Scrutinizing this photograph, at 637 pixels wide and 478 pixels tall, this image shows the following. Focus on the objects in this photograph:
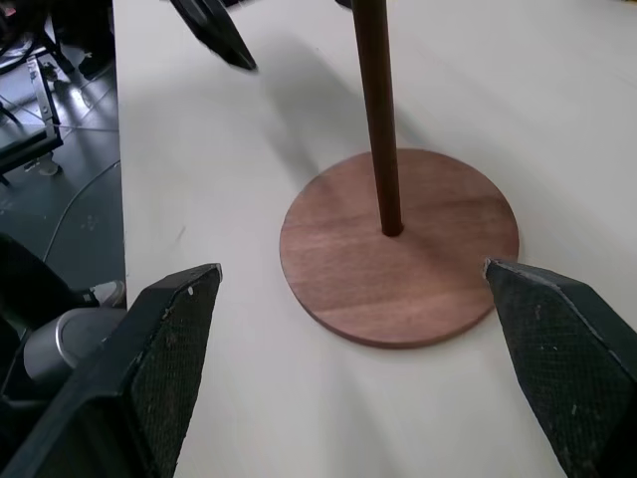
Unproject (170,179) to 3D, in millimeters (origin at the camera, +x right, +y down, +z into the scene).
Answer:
(-117, -48, 320)

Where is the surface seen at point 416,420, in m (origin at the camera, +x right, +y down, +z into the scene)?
(0.048, 0.085, 0.182)

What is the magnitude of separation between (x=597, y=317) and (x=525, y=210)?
0.186m

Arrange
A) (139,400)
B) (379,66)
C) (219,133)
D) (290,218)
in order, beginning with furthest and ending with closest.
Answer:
1. (219,133)
2. (290,218)
3. (379,66)
4. (139,400)

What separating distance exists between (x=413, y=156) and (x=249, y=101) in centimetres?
17.3

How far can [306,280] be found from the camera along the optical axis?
22.4cm

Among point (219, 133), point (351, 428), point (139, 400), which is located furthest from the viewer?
point (219, 133)

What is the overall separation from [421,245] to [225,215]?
14.0cm

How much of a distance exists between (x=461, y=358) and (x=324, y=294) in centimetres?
7.7

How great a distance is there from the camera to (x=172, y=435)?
0.070 meters

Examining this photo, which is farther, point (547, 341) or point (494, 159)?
point (494, 159)

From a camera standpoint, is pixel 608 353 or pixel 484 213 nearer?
pixel 608 353

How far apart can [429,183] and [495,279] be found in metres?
0.158

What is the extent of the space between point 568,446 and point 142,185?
1.067ft

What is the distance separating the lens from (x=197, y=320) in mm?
84

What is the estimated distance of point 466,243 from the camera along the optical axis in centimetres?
21.8

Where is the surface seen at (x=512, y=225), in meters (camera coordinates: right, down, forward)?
(0.112, -0.007, 0.220)

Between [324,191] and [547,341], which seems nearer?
[547,341]

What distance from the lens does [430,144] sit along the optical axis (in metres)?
0.280

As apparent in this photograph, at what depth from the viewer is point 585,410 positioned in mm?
65

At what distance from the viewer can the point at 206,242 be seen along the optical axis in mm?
271

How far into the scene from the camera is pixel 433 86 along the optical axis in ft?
1.053

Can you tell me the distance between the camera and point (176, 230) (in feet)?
0.934
